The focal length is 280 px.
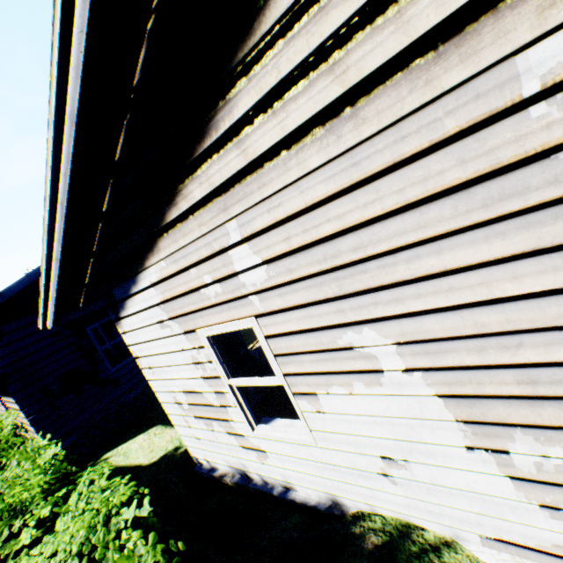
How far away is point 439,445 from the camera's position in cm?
226

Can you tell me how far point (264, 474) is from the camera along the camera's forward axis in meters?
3.97

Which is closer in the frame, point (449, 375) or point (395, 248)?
point (395, 248)

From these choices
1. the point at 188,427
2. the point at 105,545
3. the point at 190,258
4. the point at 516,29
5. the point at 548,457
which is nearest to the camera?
the point at 516,29

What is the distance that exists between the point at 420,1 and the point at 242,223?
1.71 meters

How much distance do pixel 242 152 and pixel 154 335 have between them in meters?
3.06

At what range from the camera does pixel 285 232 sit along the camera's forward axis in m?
2.26

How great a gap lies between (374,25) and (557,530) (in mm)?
3507

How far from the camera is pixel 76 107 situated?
2.23 m

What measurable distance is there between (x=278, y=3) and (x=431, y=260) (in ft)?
5.93

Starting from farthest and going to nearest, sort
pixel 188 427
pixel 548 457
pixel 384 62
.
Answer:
pixel 188 427
pixel 548 457
pixel 384 62

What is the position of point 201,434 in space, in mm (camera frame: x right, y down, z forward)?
(-1306, 2476, 4566)

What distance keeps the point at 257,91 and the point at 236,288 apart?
166cm

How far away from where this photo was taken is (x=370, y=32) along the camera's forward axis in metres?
1.50

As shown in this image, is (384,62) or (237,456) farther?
(237,456)

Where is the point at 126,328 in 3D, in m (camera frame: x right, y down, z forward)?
(-2.50, 0.76, 4.54)

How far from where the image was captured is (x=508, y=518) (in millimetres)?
2184

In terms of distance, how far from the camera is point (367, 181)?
1.80 m

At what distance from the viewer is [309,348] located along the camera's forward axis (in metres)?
2.61

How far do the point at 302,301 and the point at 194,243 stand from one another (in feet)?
4.22

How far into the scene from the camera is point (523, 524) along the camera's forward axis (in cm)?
213

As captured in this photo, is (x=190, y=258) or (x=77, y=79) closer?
(x=77, y=79)

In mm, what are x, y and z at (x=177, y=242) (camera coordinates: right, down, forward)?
(-1122, -421, 3029)
